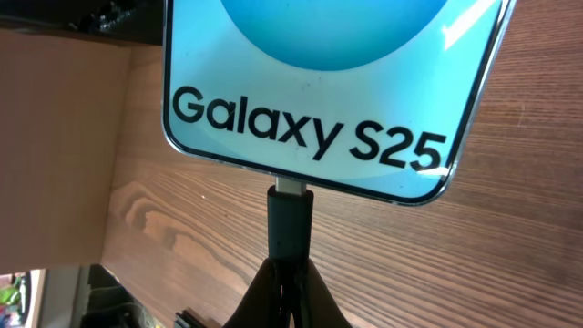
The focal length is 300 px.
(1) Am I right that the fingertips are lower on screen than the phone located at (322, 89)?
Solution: yes
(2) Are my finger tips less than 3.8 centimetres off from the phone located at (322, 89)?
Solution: no
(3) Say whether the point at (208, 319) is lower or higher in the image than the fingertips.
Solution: lower
